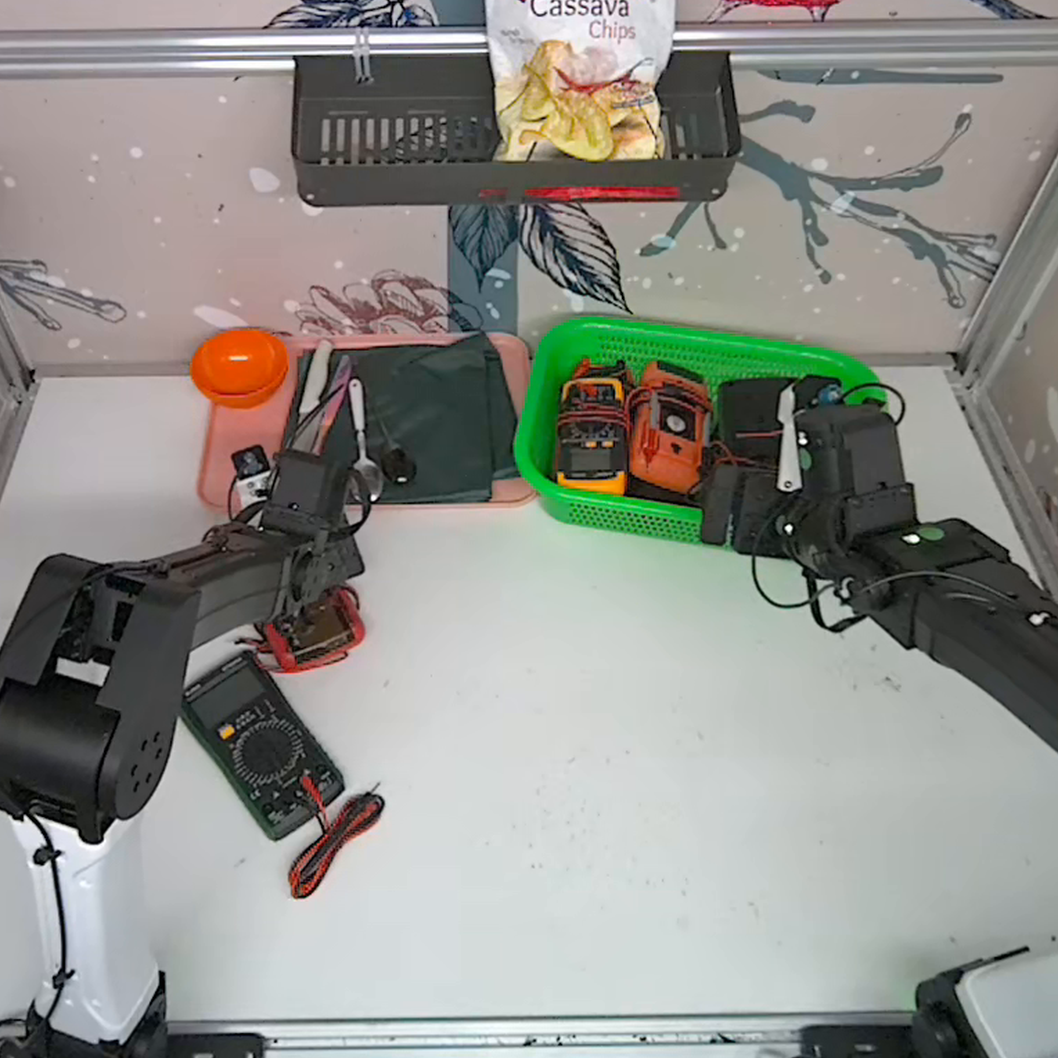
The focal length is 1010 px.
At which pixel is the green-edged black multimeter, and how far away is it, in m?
(272, 762), 0.884 m
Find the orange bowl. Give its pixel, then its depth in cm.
(233, 369), 117.2 cm
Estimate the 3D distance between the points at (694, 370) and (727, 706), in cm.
39.2
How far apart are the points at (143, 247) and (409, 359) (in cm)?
33.5
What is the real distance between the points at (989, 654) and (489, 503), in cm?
58.3
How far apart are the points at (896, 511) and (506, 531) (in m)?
0.475
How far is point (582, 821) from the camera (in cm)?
87.9
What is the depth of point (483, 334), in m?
1.240
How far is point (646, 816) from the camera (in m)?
0.883
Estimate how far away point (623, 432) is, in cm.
106.1
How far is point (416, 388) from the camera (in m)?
1.203
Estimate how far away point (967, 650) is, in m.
0.578
